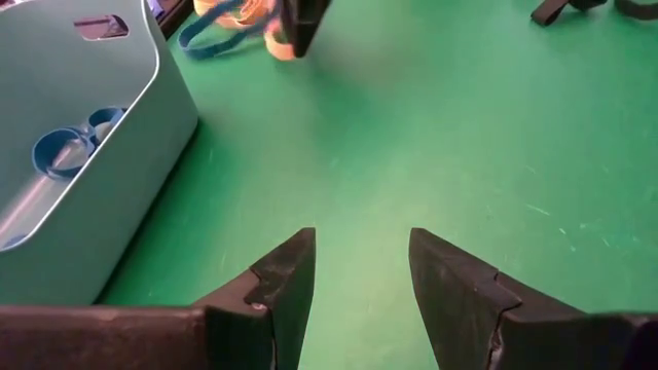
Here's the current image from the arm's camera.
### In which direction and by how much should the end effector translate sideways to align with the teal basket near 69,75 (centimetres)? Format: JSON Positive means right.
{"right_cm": -28.2}

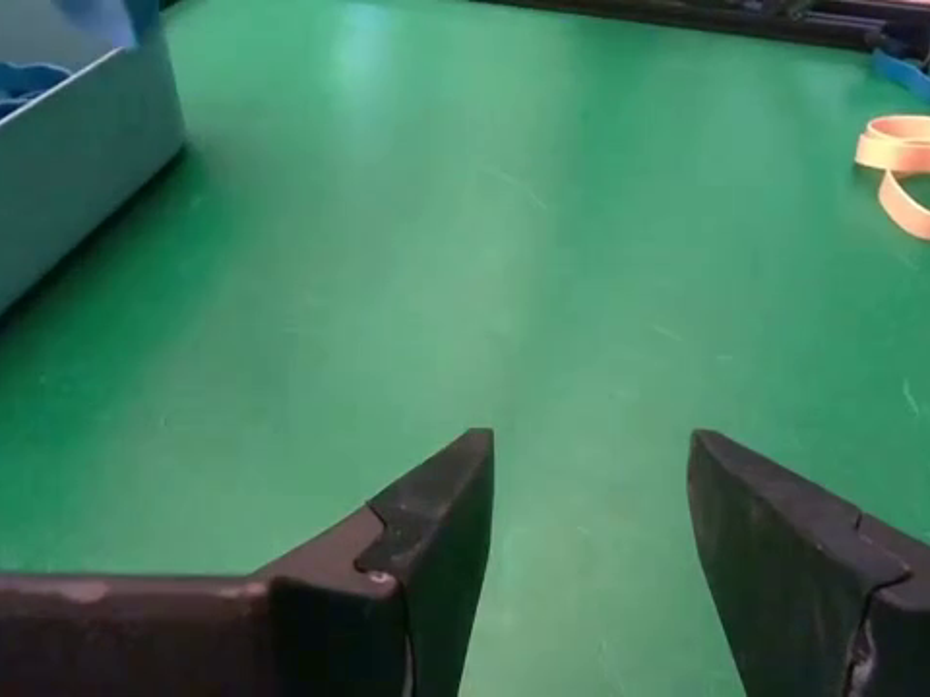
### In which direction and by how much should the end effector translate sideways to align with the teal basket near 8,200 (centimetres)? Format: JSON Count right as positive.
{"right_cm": -22.6}

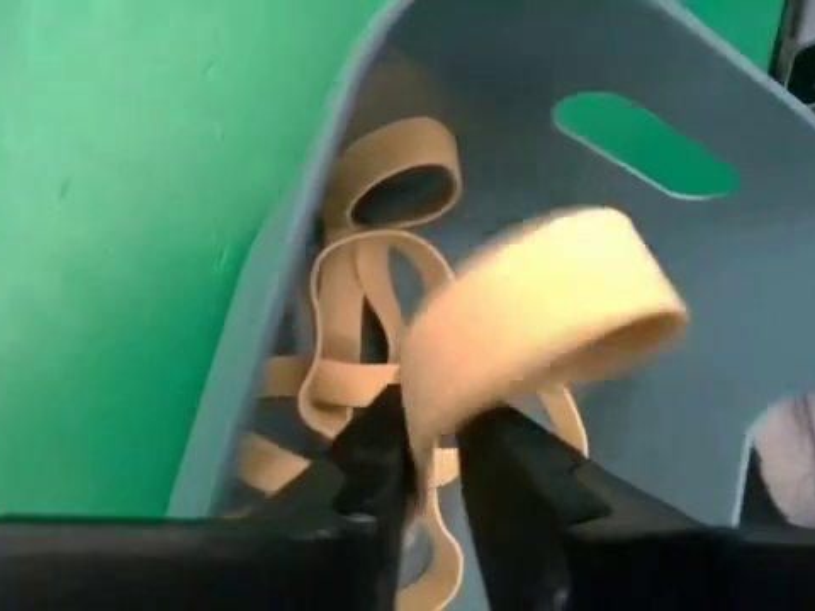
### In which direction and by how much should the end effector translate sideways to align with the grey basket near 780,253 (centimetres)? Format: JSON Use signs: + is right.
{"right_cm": 11.4}

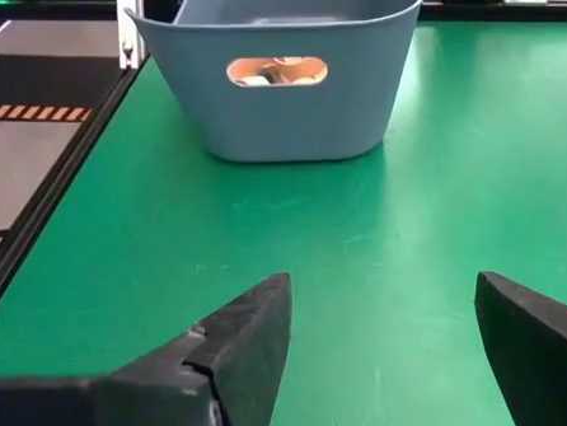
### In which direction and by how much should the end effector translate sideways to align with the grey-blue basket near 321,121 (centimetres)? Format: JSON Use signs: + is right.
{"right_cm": -2.5}

